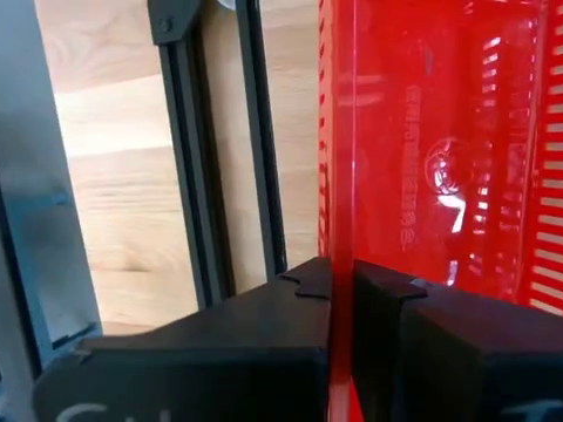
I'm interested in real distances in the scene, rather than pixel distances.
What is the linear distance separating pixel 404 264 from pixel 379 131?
0.222 feet

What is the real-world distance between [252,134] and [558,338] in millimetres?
209

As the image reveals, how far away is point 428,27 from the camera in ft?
0.570

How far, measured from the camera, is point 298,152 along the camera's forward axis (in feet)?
0.737

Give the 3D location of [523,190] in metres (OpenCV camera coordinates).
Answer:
(0.122, -0.010, 0.185)

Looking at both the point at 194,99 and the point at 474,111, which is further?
the point at 194,99

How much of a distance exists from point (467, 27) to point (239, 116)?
13.6cm

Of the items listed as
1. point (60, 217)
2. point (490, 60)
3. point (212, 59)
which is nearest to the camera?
point (490, 60)

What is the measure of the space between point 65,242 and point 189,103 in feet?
4.514

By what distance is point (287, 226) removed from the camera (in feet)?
0.773

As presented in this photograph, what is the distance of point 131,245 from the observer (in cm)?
29.7

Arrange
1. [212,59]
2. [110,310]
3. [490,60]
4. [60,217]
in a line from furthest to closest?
[60,217] → [110,310] → [212,59] → [490,60]

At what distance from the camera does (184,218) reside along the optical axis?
26.8cm

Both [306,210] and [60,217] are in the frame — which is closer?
[306,210]

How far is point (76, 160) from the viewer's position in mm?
302

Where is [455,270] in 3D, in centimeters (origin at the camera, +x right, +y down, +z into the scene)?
(9.0, 3.1, 19.2)

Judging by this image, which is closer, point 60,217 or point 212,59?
point 212,59

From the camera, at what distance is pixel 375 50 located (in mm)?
176

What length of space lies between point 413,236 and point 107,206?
228 mm

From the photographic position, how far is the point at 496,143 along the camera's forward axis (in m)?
0.181

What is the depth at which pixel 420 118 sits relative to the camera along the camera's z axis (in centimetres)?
18.0

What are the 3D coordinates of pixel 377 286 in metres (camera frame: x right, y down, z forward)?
(0.018, 0.014, 0.070)

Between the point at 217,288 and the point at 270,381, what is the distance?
0.238 m
